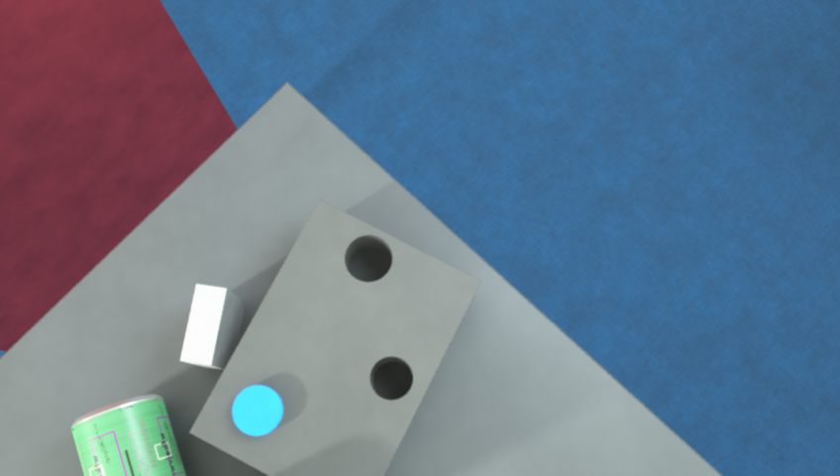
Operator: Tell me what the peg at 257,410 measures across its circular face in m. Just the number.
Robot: 0.039
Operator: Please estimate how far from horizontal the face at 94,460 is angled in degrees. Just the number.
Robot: 28
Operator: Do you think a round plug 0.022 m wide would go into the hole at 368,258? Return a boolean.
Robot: true
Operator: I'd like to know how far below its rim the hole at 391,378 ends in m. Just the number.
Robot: 0.057
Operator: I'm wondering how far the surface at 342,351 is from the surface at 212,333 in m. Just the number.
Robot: 0.105
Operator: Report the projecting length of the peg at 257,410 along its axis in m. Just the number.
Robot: 0.009
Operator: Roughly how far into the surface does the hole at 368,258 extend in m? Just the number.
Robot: 0.056
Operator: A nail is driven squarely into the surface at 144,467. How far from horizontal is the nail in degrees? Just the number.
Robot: 61
